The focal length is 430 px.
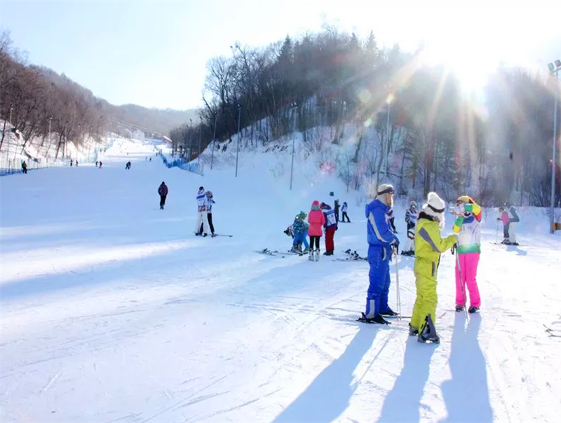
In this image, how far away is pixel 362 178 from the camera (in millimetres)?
43781

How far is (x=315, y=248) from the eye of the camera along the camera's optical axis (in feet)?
40.4

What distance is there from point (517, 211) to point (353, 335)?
30.1 m

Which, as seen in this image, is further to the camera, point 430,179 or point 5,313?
point 430,179

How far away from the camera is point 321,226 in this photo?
480 inches

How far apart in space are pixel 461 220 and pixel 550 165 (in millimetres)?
49769

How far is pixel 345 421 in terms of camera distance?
361 centimetres

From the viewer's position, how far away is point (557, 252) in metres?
16.7

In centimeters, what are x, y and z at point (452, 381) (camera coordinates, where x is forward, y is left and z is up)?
(442, -178, -176)

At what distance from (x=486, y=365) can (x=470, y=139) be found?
4995cm

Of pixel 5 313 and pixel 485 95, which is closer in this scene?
pixel 5 313

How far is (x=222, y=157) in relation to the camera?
5769 centimetres

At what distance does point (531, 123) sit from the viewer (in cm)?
5175

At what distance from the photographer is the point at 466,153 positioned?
1913 inches

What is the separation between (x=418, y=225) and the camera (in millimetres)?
5590

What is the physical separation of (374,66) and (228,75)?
953 inches

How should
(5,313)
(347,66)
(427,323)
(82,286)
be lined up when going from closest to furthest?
(427,323)
(5,313)
(82,286)
(347,66)

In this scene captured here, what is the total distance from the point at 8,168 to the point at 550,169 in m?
59.5

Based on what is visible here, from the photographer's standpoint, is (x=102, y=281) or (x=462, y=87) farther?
(x=462, y=87)

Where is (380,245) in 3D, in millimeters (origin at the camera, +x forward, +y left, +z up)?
(6180, -1447, -493)

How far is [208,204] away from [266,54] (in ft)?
196

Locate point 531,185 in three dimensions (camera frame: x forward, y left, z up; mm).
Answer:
(47375, -27917, 2920)

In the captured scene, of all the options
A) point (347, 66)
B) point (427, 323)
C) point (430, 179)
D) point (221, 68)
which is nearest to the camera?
point (427, 323)
